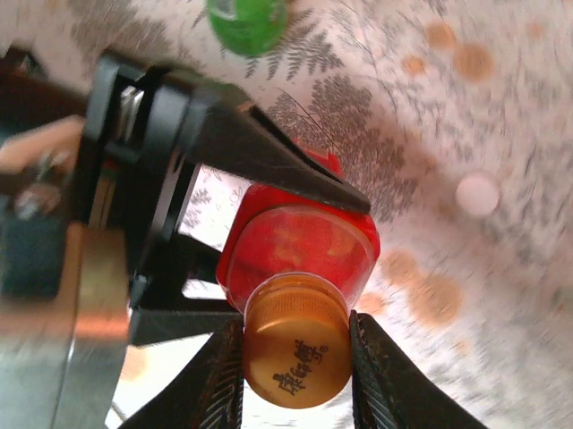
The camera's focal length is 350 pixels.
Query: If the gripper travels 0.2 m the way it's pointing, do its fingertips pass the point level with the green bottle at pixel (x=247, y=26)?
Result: no
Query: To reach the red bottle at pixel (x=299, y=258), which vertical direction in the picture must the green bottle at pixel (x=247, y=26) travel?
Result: down
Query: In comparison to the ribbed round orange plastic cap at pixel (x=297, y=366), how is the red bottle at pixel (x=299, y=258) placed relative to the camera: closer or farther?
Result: farther
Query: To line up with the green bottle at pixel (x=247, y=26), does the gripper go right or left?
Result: left
